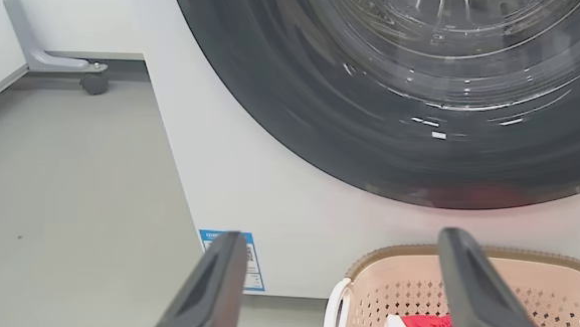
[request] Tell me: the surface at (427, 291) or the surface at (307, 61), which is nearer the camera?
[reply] The surface at (307, 61).
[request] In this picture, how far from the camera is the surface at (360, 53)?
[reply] 418 millimetres.
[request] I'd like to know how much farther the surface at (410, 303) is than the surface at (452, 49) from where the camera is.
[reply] 100 millimetres.
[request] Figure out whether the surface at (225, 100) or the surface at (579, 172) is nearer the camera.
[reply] The surface at (579, 172).
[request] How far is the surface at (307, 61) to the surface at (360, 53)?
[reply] 50 millimetres.
